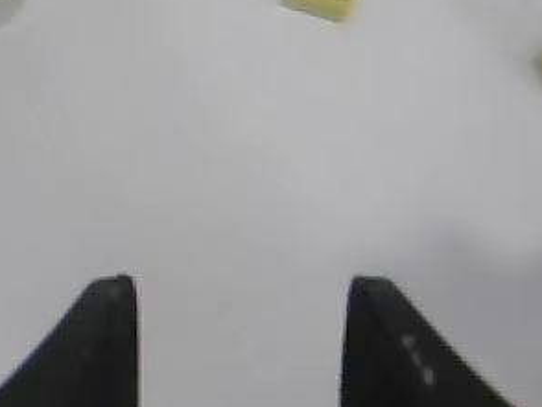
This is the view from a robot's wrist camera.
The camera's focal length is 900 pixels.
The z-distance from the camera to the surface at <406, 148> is 0.416 m.
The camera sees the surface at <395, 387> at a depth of 0.093 m.
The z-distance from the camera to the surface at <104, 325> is 0.102 m.
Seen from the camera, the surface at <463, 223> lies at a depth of 0.398 m.
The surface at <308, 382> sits 0.361 m from the camera.
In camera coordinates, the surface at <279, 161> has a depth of 0.410 m.
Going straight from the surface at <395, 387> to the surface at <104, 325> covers 0.032 m.
